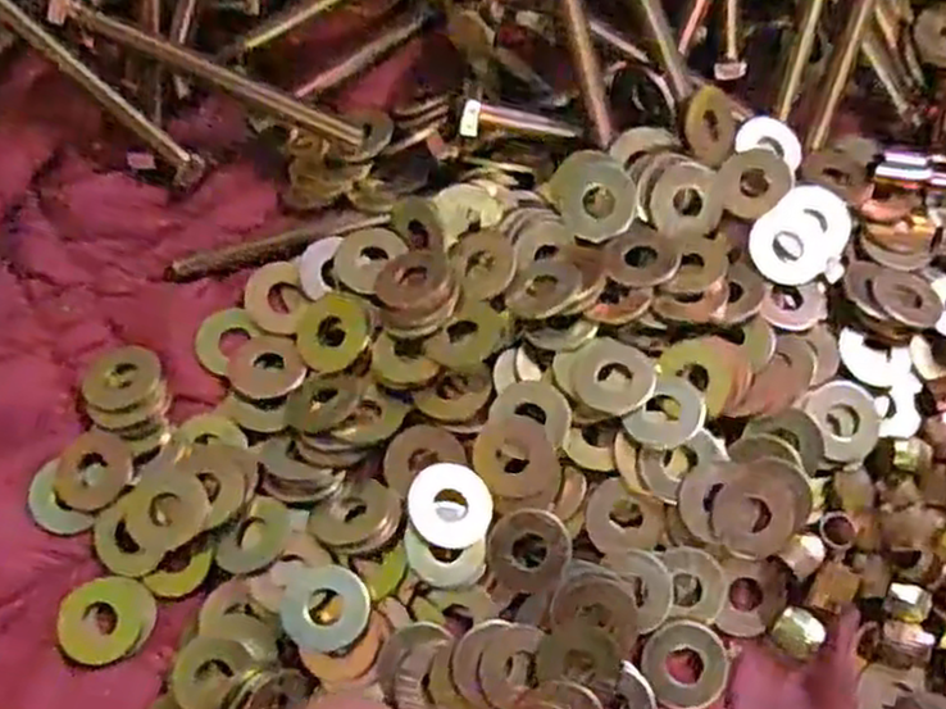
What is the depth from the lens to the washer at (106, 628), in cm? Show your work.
Edges: (55, 621), (156, 621)
True size across the line of sight: about 2.9 cm
Apparent size = 156 - 55 = 101 px
Focal length: about 930 px
Depth = focal length * true size / apparent size = 930 * 2.9 / 101 = 26.7 cm
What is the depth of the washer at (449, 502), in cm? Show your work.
Edges: (449, 462), (449, 552)
True size across the line of sight: about 2.6 cm
Apparent size = 552 - 462 = 90 px
Depth = focal length * true size / apparent size = 930 * 2.6 / 90 = 26.9 cm
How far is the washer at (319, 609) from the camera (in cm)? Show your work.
Edges: (278, 609), (370, 609)
True size across the line of sight: about 2.6 cm
Apparent size = 370 - 278 = 92 px
Depth = focal length * true size / apparent size = 930 * 2.6 / 92 = 26.3 cm
